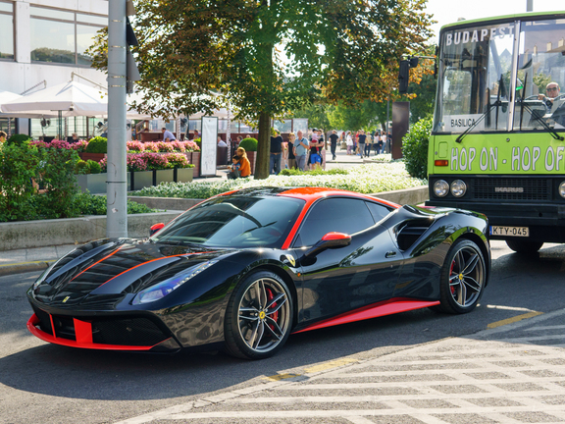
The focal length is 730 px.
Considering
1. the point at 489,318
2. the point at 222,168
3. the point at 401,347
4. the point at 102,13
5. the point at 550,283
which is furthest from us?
the point at 102,13

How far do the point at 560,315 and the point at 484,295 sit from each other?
1.11 metres

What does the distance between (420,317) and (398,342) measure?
1.03 m

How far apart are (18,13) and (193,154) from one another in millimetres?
13897

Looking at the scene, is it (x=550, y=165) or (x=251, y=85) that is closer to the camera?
(x=550, y=165)

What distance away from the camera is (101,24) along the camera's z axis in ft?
122

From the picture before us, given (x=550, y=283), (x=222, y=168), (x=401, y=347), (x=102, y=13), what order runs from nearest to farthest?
(x=401, y=347)
(x=550, y=283)
(x=222, y=168)
(x=102, y=13)

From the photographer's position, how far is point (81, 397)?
4541mm

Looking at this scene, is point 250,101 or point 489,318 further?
point 250,101

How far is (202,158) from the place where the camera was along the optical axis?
81.9 feet

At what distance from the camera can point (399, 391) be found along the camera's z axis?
4.71m

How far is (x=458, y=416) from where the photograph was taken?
4258mm

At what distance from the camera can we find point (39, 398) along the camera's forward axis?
452 cm

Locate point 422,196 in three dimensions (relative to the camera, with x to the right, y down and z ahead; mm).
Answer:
(3590, -391, 18702)

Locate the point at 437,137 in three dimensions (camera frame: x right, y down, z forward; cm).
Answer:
(209, -100, 979)

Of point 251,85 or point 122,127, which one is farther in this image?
point 251,85

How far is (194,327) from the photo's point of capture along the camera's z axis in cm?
496

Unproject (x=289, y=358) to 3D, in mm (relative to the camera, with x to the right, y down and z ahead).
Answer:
(55, 1103, 5465)

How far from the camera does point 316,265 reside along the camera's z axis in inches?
227

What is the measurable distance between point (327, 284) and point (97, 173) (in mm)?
14446

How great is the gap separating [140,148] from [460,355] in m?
17.6

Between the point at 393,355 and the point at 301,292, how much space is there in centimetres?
85

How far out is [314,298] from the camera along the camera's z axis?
5733 mm
